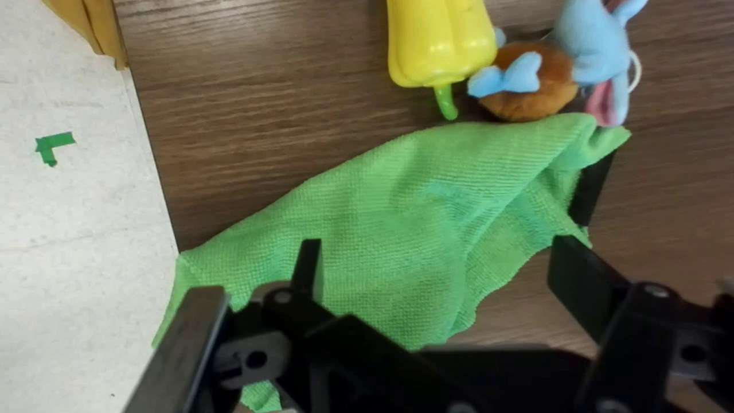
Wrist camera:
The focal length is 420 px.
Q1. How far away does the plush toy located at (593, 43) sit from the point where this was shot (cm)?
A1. 17.5 centimeters

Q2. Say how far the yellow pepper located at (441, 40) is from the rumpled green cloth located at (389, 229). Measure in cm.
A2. 8.4 centimeters

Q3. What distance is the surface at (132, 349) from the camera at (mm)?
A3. 975 millimeters

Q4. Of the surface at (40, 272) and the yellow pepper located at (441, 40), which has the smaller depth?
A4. the yellow pepper located at (441, 40)

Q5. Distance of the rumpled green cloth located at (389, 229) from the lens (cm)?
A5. 19.5 centimeters

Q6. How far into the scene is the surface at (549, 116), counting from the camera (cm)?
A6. 19.3 centimeters

